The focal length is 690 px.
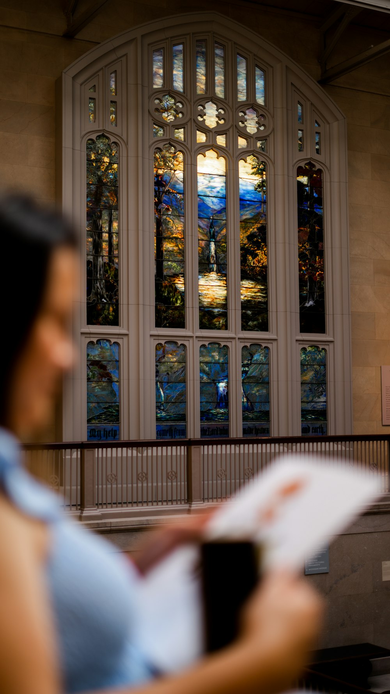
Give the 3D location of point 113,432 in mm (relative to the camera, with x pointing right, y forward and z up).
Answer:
(-1551, 13031, -1622)

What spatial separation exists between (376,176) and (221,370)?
244 inches

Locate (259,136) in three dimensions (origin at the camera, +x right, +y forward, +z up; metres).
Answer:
(1.38, 14.70, 4.49)

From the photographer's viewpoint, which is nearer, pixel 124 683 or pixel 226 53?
pixel 124 683

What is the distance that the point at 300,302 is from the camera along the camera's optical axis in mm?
14836

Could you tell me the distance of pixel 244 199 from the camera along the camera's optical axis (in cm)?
1462

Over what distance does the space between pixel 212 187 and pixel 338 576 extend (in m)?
8.04

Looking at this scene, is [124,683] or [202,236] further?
[202,236]

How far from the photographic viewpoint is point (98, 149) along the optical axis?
527 inches

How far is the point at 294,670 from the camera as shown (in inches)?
33.7

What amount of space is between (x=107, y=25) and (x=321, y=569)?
11.0 m

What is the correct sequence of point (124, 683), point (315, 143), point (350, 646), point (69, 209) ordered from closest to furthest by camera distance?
point (124, 683) < point (350, 646) < point (69, 209) < point (315, 143)

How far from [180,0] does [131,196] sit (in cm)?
445

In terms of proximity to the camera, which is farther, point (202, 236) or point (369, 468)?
point (202, 236)

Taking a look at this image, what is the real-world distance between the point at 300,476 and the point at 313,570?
10.6 m

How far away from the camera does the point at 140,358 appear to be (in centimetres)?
1316

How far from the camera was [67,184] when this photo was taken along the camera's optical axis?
507 inches

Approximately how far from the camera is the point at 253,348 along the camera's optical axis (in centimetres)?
1437

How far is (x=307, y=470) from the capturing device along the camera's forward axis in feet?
3.43

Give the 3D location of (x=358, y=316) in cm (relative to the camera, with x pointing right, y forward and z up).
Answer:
(376, 1576, 71)

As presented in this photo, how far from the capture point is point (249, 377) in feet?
47.0

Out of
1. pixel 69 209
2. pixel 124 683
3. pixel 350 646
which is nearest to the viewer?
pixel 124 683

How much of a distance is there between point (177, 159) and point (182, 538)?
537 inches
